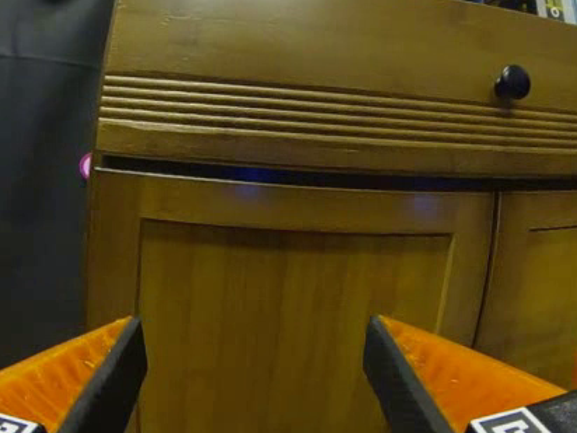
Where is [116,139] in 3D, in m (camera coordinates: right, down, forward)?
(-0.105, -0.050, 0.255)

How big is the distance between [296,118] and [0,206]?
20.72 inches

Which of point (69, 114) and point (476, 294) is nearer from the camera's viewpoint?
point (476, 294)

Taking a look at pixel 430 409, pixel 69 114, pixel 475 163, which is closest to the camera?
pixel 430 409

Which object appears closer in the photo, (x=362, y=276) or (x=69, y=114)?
(x=362, y=276)

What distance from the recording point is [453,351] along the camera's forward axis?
13.0 cm

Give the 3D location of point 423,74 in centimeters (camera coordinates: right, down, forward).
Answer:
(9.2, -10.3, 27.6)

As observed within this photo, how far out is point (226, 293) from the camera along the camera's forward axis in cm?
29.2

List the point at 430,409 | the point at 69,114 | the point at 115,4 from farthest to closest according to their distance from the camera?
1. the point at 69,114
2. the point at 115,4
3. the point at 430,409

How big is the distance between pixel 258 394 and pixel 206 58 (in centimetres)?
27.1

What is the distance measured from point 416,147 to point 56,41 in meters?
0.58

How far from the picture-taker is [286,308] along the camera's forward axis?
30.1 cm

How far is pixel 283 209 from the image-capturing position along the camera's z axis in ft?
0.92

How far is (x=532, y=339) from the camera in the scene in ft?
1.11

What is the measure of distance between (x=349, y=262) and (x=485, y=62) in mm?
186

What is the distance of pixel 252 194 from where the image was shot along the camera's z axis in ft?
0.90

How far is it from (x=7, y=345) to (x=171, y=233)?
0.55 meters

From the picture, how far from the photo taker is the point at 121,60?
249 mm

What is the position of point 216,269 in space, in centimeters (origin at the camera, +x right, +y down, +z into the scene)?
(-4.6, 4.0, 28.7)

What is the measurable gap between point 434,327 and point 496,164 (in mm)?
143

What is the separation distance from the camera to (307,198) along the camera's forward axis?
11.03 inches

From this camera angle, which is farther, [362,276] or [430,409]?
[362,276]

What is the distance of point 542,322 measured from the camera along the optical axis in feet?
1.10
